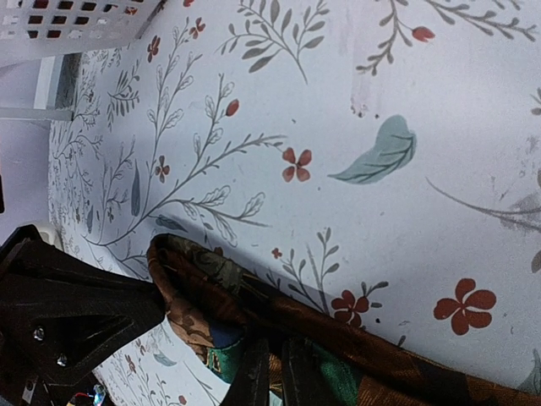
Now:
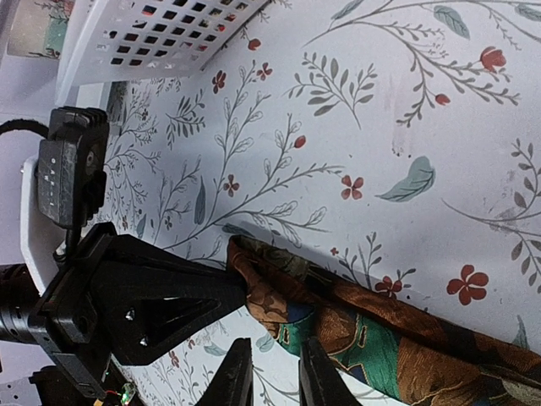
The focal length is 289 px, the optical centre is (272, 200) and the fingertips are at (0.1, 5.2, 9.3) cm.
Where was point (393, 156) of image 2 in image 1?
[353, 118]
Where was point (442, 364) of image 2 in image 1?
out of view
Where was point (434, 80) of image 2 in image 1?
[410, 10]
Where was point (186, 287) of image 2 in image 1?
[90, 302]
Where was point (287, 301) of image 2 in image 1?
[210, 323]
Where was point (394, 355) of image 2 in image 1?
[352, 398]
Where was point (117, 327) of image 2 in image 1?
[28, 347]
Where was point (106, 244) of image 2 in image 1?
[14, 254]
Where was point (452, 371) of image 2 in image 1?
out of view
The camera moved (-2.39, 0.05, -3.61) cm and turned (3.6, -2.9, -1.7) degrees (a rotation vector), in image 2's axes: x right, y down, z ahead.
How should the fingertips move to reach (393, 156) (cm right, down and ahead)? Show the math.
In image 1: (353, 118)
Lens distortion: too large to triangulate
Depth by eye ≈ 11.7 cm
Right of the camera ≈ 5.3 cm
Down from the camera ≈ -1.9 cm
Offset = (right, down, depth) − fingertips = (5.3, -1.9, 11.7) − (0.1, 5.2, 9.3) = (5.2, -7.1, 2.4) cm
If I closed now, would that point be between the fingertips? no
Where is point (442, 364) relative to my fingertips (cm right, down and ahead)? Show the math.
In image 1: out of view, so can't triangulate
Depth by eye ≈ 8.8 cm
Right of the camera ≈ 6.8 cm
Down from the camera ≈ 6.5 cm
Offset = (right, down, depth) − fingertips = (6.8, 6.5, 8.8) − (0.1, 5.2, 9.3) = (6.7, 1.3, -0.5) cm
If I closed now, would that point be between the fingertips? no
